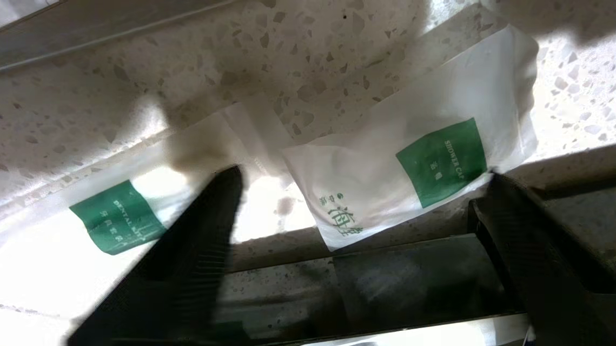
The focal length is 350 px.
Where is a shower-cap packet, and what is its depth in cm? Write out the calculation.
Pixel: (423, 157)
Edge pixels: (309, 207), (532, 84)
Apparent size = √((532 - 309)² + (207 - 84)²) = 255 px
Real size ≈ 8.9 cm
Depth = focal length · real size / apparent size = 350 · 8.9 / 255 = 12.2 cm
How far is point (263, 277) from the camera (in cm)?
16.7
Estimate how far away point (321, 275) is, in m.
0.166
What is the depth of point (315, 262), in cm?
16.7
